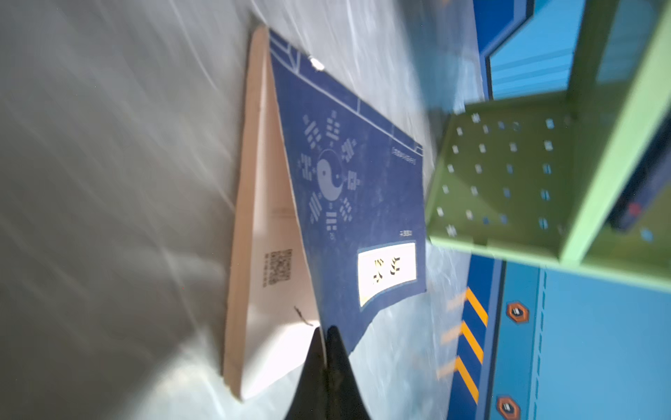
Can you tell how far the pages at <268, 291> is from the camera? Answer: Around 3.9 in
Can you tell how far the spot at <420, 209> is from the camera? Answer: Around 9.4 in
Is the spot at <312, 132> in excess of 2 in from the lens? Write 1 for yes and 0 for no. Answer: 1
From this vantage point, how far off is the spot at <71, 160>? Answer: Around 2.3 in
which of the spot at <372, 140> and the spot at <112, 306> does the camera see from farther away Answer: The spot at <372, 140>
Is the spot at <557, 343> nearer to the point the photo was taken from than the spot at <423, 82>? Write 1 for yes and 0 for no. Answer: 0
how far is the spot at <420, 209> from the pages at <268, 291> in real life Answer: Around 7.3 in
